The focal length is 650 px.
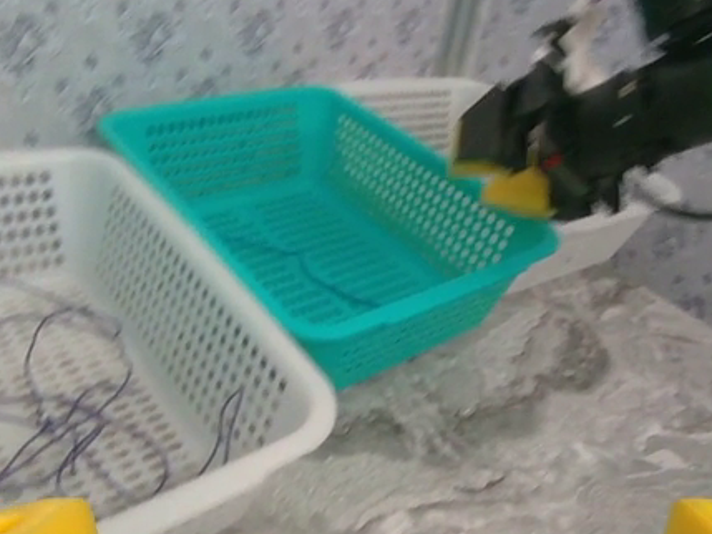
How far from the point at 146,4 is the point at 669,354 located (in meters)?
0.582

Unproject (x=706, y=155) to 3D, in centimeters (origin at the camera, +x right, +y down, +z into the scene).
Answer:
(38.0, -12.1, 69.8)

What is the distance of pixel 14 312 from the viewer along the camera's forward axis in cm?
49.6

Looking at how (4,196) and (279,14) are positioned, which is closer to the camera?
(4,196)

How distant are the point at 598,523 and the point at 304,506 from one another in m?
0.201

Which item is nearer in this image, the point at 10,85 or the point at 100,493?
the point at 100,493

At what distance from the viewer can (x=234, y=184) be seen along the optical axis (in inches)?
27.33

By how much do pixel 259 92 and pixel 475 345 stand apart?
1.123ft

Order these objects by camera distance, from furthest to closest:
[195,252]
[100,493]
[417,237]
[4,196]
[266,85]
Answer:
[266,85], [417,237], [4,196], [195,252], [100,493]

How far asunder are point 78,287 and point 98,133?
0.168m

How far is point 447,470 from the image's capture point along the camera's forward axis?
0.451 meters

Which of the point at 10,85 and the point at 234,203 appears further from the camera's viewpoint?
the point at 234,203

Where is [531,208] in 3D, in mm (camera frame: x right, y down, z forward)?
(127, -42, 468)

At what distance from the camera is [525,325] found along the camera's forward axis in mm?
612

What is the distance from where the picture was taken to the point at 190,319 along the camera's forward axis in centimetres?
43.4

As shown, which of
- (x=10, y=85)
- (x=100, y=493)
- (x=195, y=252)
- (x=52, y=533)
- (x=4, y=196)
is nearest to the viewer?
(x=52, y=533)

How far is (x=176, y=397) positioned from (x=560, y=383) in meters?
0.315

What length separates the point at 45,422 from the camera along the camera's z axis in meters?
0.417

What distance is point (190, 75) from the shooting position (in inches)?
25.75

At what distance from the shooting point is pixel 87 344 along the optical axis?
0.482 meters

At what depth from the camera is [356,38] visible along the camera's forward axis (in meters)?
0.777

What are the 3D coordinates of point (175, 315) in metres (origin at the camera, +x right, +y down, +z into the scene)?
(-0.124, 0.034, 0.448)

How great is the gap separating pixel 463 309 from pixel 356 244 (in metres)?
0.180
